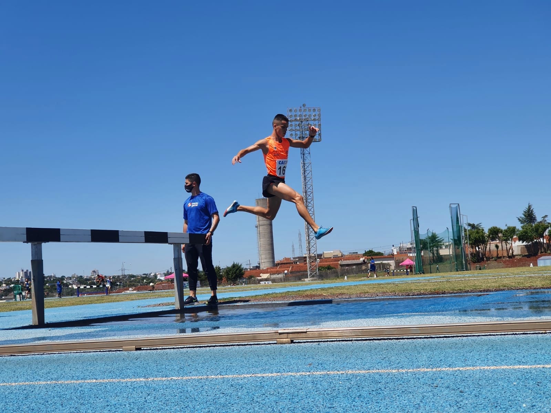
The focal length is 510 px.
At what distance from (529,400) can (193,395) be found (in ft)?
5.77

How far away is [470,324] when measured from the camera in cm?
420

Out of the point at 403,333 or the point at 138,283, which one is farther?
the point at 138,283

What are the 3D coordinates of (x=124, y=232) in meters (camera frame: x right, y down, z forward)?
(-2.28, 0.39, 7.73)

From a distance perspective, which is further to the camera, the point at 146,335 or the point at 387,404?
the point at 146,335

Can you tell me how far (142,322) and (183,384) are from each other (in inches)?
166

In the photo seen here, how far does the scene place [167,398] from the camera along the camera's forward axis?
2.90 meters

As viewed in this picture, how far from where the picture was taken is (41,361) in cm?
432

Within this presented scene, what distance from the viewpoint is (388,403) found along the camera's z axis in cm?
258

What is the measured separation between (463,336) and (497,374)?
1275 millimetres

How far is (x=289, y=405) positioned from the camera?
263cm

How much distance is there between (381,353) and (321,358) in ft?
1.47

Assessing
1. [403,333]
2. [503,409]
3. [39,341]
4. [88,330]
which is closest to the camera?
[503,409]

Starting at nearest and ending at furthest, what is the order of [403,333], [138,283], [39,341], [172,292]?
1. [403,333]
2. [39,341]
3. [172,292]
4. [138,283]

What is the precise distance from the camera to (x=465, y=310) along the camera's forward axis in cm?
604

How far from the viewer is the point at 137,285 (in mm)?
65812

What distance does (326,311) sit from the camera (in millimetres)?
6945

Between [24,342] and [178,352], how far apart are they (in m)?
2.13

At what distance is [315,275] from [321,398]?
5946cm

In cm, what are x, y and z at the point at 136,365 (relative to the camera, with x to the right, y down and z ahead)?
(-105, 120, 387)

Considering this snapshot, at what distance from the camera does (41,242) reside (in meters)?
7.10

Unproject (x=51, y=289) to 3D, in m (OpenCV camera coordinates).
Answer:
(-18.32, 6.83, 41.91)

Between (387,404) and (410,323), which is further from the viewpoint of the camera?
(410,323)
